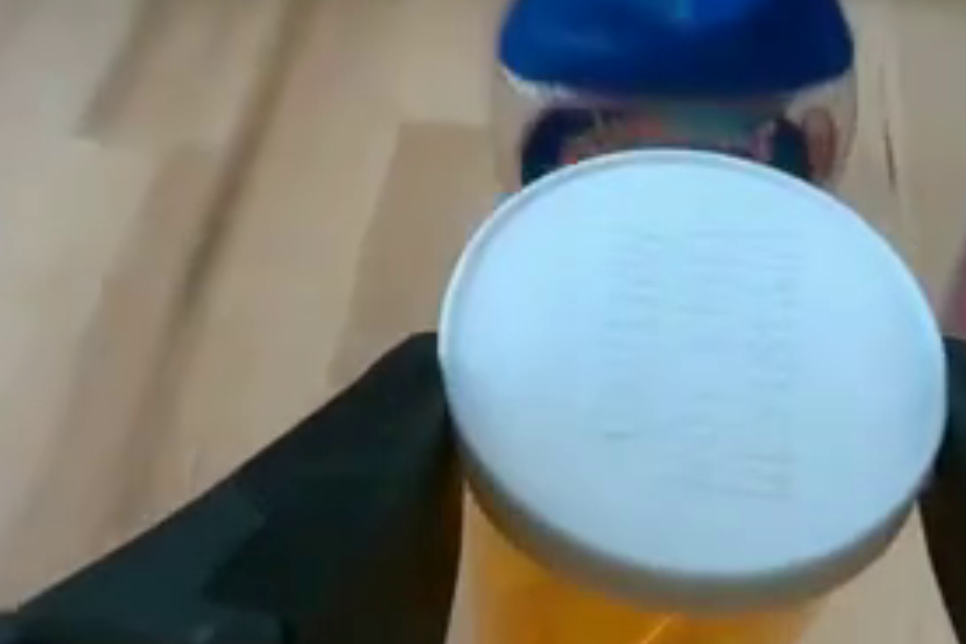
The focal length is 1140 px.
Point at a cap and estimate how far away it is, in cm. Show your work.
Position in the image: (691, 348)
Opposite edges: (446, 381), (943, 381)
Size in the image = 943 - 446 = 497 px
True size ≈ 4.2 cm
Depth = focal length * true size / size in the image = 1140 * 4.2 / 497 = 9.6 cm
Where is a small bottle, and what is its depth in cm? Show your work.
Position in the image: (673, 33)
Opposite edges: (501, 37), (847, 33)
Size in the image = sqrt((847 - 501)^2 + (37 - 33)^2) = 346 px
True size ≈ 6.5 cm
Depth = focal length * true size / size in the image = 1140 * 6.5 / 346 = 21.4 cm
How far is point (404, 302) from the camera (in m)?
0.26
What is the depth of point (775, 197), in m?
0.11
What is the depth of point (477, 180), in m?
0.29
